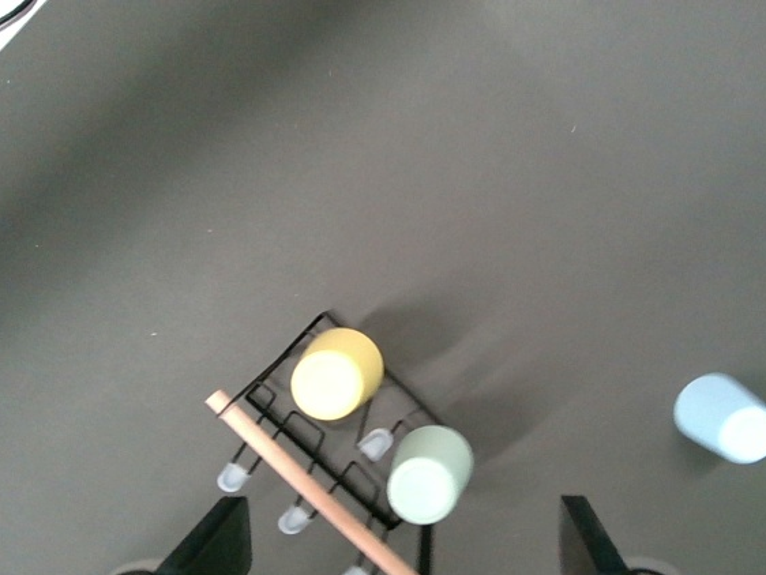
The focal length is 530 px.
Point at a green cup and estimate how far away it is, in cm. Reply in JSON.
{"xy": [428, 474], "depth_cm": 43.0}
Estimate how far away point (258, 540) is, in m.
0.612
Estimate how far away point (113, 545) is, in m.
0.613
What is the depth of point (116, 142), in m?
0.530
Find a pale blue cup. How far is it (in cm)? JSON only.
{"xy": [727, 418], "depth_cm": 50.3}
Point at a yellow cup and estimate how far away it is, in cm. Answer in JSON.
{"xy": [335, 375], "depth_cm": 41.9}
